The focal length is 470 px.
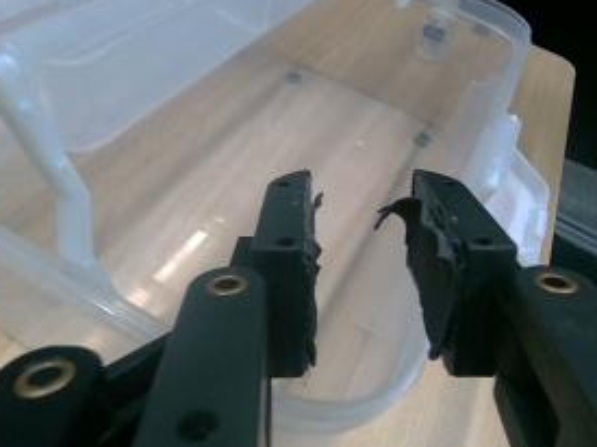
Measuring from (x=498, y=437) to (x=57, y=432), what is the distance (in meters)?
0.230

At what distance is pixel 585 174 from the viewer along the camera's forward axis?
150.5 centimetres

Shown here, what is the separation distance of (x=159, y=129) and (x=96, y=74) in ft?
0.691

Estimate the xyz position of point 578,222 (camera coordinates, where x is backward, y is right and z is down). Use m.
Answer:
(-1.347, 0.835, -0.003)

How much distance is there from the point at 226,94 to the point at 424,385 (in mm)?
253

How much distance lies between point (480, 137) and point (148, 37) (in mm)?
161

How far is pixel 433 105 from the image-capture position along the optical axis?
414 mm

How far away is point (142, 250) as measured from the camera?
26.1cm

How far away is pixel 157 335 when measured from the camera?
0.128m

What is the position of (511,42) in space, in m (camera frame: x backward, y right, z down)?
(-0.311, 0.146, -0.124)

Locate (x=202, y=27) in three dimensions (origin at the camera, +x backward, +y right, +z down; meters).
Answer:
(-0.152, -0.030, -0.063)

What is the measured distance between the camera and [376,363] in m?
0.242

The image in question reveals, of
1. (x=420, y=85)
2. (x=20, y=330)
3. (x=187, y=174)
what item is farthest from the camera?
(x=420, y=85)

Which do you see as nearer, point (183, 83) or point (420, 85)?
point (183, 83)

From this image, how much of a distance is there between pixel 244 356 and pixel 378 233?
9.74 inches

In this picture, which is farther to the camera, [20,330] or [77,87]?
[20,330]

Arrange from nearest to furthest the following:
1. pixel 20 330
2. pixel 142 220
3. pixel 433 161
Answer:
pixel 20 330 → pixel 142 220 → pixel 433 161

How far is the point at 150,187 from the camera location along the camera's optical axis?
29.1 cm

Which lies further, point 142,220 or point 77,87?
point 142,220

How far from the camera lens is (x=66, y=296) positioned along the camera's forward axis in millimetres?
135

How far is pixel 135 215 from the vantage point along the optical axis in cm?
27.6

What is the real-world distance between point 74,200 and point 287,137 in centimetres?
22.7

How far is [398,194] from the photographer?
0.329 metres
